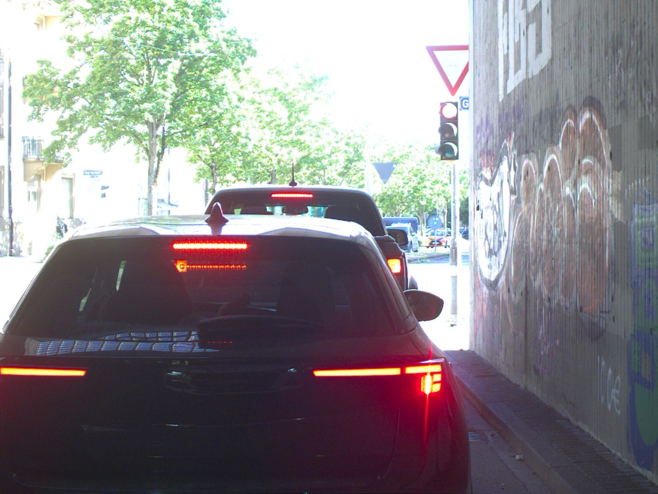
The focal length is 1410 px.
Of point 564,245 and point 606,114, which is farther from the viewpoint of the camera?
point 564,245

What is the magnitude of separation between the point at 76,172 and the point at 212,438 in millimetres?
63443

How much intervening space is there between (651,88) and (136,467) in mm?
4603

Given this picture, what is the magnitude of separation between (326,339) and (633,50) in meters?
4.46

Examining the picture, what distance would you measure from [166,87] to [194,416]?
52.1m

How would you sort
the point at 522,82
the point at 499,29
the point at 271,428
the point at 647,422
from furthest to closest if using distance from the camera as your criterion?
the point at 499,29 → the point at 522,82 → the point at 647,422 → the point at 271,428

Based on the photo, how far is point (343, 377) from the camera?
4.29 meters

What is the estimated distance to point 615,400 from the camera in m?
8.87

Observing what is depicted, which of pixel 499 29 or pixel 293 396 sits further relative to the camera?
pixel 499 29

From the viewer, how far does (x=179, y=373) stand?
4.35m

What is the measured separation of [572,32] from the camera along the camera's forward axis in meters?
10.3

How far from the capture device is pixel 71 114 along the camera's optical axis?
2594 inches

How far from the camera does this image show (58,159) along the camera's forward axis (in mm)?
61907

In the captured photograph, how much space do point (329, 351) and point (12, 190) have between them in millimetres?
57448

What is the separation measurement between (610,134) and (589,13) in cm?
108

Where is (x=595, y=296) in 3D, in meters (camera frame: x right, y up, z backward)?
(1.80, -0.33, -9.49)

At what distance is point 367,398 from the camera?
448 cm

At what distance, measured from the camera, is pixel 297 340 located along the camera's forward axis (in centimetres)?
436

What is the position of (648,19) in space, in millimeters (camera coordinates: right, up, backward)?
(1800, 1271, -7923)

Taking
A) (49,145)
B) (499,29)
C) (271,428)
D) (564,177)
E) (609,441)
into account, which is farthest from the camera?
(49,145)

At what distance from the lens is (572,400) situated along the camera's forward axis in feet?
33.9

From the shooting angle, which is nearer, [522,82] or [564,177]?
[564,177]

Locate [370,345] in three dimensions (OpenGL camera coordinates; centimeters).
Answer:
(13, -31, -450)
